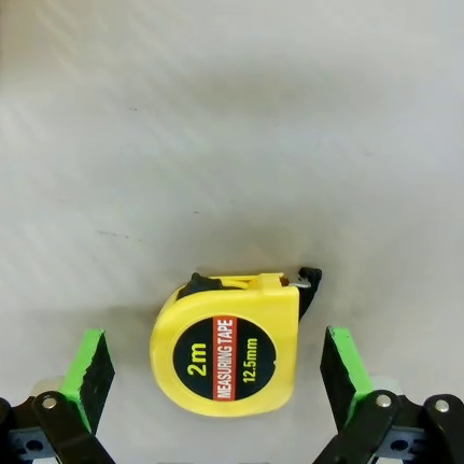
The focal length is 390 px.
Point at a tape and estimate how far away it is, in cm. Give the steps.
Location: (226, 343)
Endpoints: (150, 347), (297, 341)
Size in the image = √((297 - 150)² + (347 - 341)²) = 147 px
Real size ≈ 5.6 cm
Distance = focal length × real size / size in the image = 390 × 5.6 / 147 = 14.9 cm
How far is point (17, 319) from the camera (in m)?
0.165
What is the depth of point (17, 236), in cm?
15.6
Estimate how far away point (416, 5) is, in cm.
13.1
